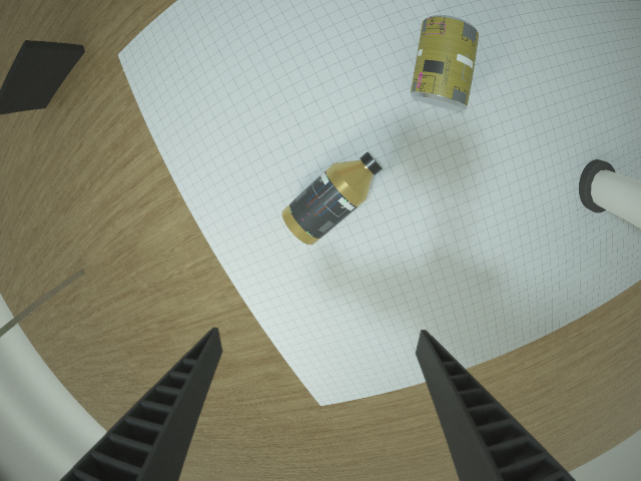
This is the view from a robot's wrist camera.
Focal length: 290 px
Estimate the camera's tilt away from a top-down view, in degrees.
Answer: 24 degrees
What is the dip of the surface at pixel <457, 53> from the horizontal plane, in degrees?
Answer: 6 degrees
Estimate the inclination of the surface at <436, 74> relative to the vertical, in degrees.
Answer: 64 degrees
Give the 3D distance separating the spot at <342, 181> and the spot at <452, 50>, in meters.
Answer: 0.21 m
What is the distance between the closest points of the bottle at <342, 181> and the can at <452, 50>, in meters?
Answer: 0.09 m
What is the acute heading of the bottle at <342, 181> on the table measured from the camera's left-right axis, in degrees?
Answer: 44 degrees
